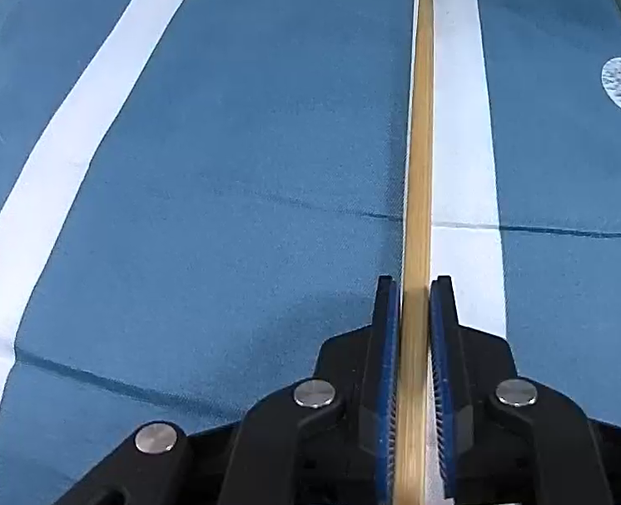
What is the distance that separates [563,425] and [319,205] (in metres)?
0.099

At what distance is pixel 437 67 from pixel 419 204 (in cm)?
6.7

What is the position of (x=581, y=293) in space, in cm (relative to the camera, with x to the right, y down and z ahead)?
(7.5, 1.4, 13.1)

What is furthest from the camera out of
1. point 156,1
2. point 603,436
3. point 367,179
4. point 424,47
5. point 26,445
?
point 156,1

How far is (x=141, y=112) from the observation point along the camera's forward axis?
175 mm

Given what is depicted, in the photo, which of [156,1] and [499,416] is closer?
[499,416]

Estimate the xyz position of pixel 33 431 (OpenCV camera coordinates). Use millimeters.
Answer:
(-77, 51, 120)

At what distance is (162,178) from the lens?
6.27 inches

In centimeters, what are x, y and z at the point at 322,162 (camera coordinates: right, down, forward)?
(0.4, -2.8, 15.9)

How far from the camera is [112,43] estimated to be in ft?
0.649

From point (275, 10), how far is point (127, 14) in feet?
0.234

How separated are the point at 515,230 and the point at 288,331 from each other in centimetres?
7.2

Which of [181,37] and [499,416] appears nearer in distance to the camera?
[499,416]

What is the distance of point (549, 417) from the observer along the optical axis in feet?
0.228

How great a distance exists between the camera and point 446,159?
0.515 feet

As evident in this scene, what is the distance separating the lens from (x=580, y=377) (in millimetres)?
119

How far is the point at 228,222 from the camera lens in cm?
15.0

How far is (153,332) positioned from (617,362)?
12.4 centimetres

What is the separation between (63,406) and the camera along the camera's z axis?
4.87 inches

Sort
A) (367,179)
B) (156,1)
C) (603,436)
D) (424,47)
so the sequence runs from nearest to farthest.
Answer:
(603,436) < (367,179) < (424,47) < (156,1)

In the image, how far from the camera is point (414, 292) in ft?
0.424

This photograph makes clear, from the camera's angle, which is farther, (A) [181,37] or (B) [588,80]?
(A) [181,37]

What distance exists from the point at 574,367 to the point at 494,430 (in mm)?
62
